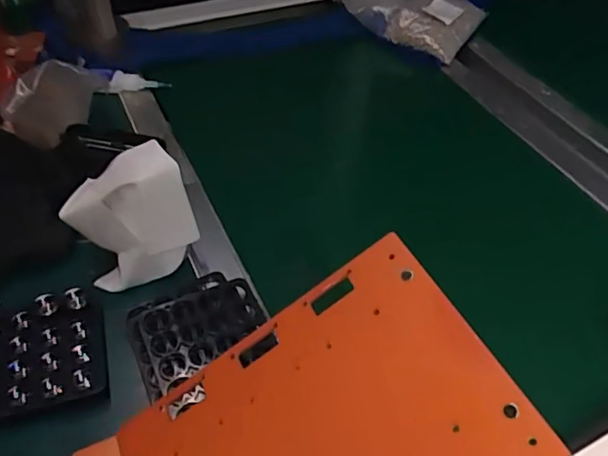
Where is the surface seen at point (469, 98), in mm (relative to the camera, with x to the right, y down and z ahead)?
(235, -184, 771)

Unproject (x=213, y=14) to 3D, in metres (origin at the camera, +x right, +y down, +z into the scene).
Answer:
(-0.147, -0.347, 0.879)

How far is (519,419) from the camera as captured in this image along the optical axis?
0.902 ft

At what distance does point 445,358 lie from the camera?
0.304 metres

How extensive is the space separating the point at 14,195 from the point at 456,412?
1.612 feet

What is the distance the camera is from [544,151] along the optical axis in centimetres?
71.6

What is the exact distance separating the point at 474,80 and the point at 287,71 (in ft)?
0.912

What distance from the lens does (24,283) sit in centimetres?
50.6

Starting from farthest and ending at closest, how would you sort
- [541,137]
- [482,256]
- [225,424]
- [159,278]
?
[482,256] > [541,137] > [159,278] > [225,424]

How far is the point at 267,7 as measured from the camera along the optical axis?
2.970ft

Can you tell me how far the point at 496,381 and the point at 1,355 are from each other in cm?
38.1

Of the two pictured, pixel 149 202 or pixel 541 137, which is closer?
pixel 149 202

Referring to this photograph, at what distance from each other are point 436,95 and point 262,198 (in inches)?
12.64

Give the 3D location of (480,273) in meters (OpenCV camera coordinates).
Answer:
(0.309, 0.079, 0.951)

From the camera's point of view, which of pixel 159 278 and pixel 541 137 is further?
pixel 541 137

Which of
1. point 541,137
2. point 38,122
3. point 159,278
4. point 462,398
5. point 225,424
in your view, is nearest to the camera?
point 462,398

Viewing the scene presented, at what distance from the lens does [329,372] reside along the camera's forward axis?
32.8 cm

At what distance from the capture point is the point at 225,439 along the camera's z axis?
1.096 ft

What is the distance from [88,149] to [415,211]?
54.4cm

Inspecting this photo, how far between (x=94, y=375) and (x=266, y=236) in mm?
524

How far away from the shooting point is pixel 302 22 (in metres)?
0.861

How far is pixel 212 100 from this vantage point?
0.817 metres

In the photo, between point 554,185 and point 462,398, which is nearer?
point 462,398
